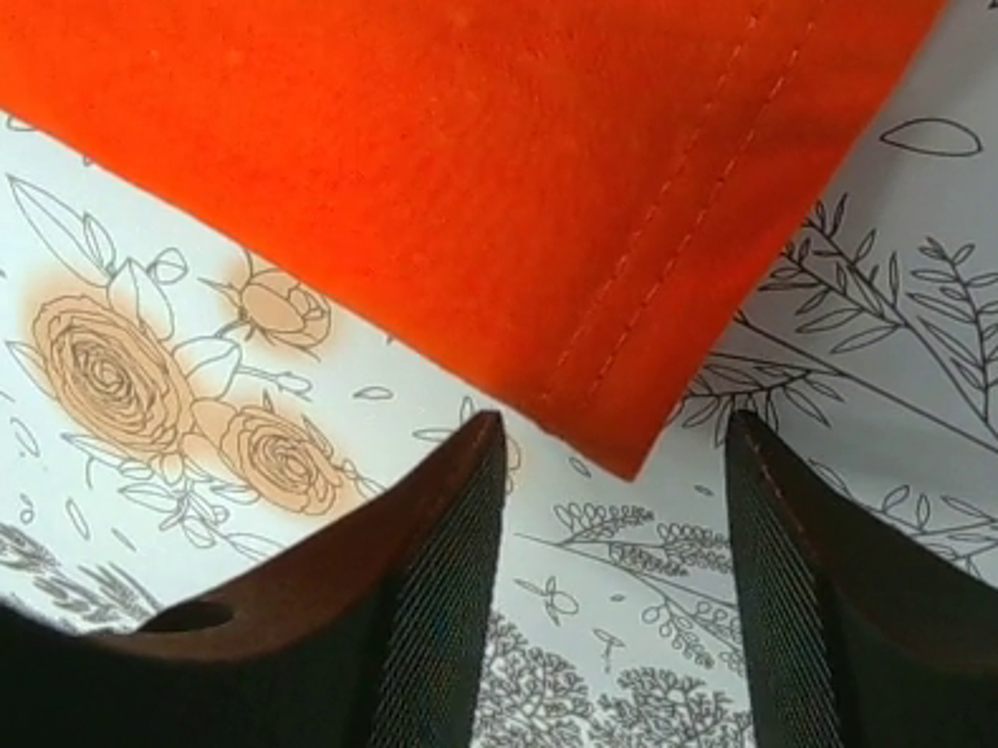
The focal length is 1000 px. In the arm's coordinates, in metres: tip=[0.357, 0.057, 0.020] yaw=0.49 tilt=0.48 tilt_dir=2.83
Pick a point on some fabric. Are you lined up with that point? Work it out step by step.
Fabric: pixel (496, 1)
Going straight down, the gripper lands at: (613, 432)
Gap right in the image ≈ -0.018 m
Gap up in the image ≈ 0.060 m
Image right, in the arm's axes = (cos(yaw), sin(yaw)) = (cos(0.49), sin(0.49)) = (0.882, 0.471)
Image up, in the arm's axes = (-sin(yaw), cos(yaw)) = (-0.471, 0.882)
Move = gap right × image right + gap up × image up = -0.018 × (0.882, 0.471) + 0.060 × (-0.471, 0.882) = (-0.044, 0.044) m
Target = tip + move = (0.357, 0.057) + (-0.044, 0.044) = (0.313, 0.101) m
Length of the move = √((-0.044)² + 0.044²) = 0.062 m
Lined up (within 0.02 m)? 0.062 ≥ 0.02, so no
